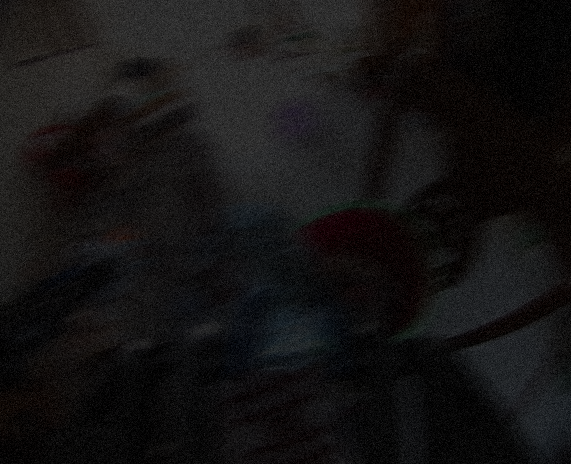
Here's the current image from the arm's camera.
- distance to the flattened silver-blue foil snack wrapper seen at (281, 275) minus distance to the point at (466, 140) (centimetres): -10.6
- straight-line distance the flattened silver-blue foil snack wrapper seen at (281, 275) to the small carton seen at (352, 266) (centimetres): 33.9
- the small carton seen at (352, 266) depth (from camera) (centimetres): 42.3
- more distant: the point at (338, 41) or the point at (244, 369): point at (338, 41)
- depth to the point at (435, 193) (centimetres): 30.4
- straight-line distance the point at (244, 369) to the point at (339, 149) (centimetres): 157.2
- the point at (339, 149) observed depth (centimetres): 155.7
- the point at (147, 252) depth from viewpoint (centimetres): 37.0
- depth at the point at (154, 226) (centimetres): 40.4
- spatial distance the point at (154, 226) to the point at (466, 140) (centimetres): 52.7
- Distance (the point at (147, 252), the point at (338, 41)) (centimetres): 301.8
